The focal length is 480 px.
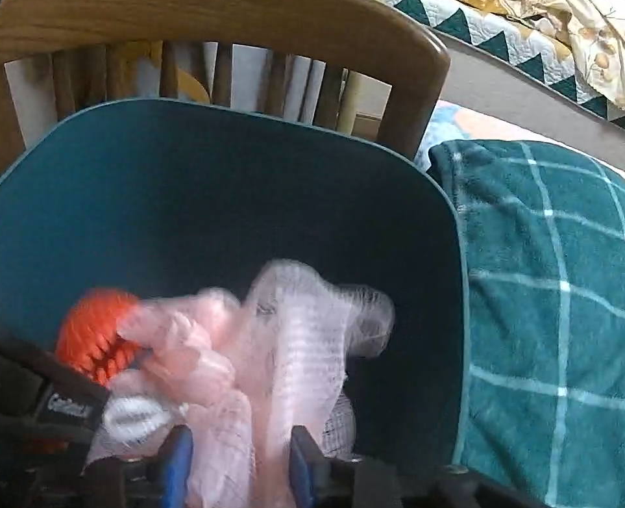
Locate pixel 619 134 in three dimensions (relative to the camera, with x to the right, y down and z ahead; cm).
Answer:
(111.3, -46.6, 144.4)

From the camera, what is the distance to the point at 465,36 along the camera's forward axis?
1.27m

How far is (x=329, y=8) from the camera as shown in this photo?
0.37 meters

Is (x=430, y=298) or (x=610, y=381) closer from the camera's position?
(x=430, y=298)

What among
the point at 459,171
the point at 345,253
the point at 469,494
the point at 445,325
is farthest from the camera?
the point at 459,171

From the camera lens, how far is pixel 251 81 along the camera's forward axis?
139.7 cm

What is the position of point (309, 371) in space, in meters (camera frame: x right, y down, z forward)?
(-0.001, 0.036, 0.144)

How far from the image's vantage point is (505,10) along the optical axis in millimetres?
1241

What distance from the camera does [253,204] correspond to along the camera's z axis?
0.30 m

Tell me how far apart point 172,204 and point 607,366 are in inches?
15.24

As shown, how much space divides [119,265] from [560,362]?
14.27 inches

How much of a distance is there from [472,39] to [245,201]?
1263mm

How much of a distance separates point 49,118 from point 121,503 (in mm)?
1386

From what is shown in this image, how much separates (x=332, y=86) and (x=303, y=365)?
13.54 inches

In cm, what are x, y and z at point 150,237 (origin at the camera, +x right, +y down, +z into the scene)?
(-11.1, -1.3, 32.1)

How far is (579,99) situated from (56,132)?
5.270 ft

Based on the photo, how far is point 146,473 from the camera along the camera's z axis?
0.09 metres

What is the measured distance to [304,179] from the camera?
0.925 feet

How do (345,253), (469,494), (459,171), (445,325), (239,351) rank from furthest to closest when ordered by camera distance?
(459,171)
(345,253)
(445,325)
(239,351)
(469,494)

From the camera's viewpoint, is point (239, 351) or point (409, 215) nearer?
point (239, 351)

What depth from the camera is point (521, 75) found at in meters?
1.35

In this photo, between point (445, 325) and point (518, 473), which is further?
point (518, 473)

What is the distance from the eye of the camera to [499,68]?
1.34 meters
